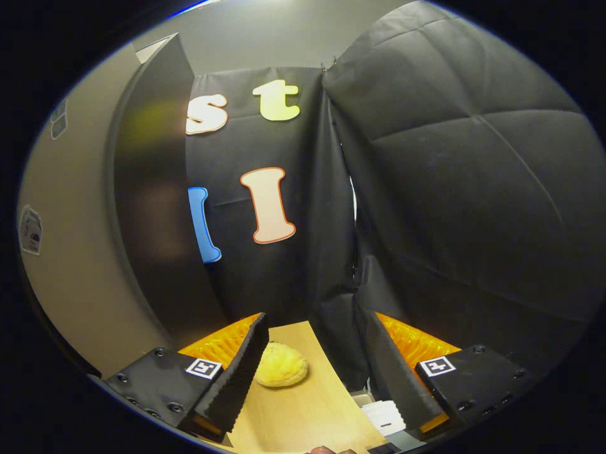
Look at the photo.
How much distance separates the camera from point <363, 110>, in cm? around 54.8 cm
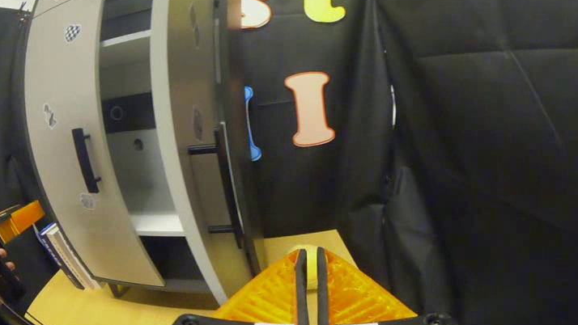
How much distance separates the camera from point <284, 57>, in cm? around 91.4 cm
